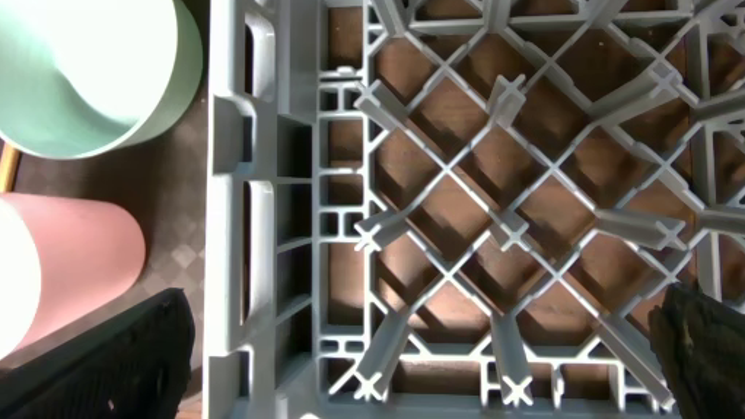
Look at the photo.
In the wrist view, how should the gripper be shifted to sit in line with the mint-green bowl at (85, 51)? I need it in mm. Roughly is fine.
202 to the left; 9 up
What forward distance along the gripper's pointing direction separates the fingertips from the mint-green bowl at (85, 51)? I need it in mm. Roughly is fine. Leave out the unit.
212
